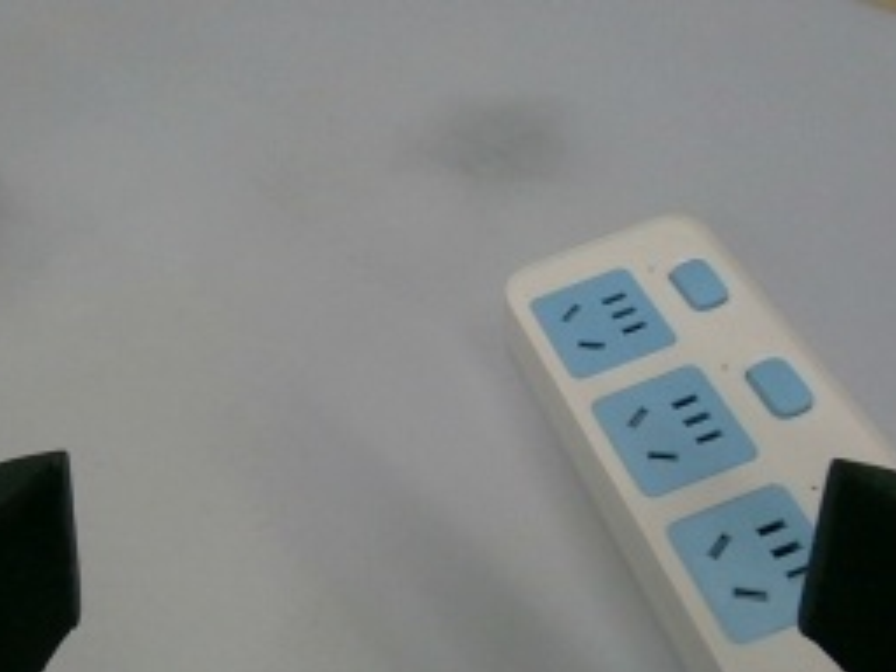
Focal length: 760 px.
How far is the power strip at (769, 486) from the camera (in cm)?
20.1
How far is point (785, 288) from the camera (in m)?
0.262
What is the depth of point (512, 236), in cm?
29.5
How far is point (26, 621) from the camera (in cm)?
8.0
